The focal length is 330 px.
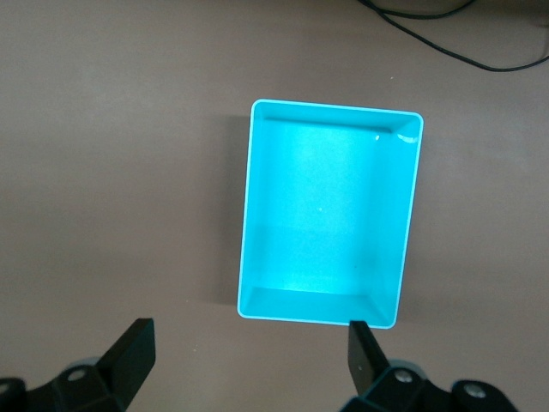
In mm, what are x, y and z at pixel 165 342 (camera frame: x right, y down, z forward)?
(-206, 249, 611)

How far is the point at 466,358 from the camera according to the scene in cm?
61.1

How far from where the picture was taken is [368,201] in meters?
0.574

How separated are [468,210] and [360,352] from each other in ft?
1.789

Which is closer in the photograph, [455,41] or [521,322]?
[455,41]

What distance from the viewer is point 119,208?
58.0 cm

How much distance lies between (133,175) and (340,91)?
38.2cm

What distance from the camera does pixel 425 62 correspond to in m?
0.547

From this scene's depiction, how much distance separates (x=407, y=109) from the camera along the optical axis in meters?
0.556

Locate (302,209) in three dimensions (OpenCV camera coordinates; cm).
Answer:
(4.5, 0.4, 57.7)

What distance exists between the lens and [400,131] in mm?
519

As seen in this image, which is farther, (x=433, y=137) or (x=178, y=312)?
(x=178, y=312)

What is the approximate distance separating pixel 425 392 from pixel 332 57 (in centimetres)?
54.3

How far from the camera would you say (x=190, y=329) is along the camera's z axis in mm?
607

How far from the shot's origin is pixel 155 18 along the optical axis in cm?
54.0

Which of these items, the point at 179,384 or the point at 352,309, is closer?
the point at 352,309

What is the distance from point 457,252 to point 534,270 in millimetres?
146

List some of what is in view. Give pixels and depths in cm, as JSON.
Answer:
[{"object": "turquoise bin", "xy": [329, 108], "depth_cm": 46.4}]
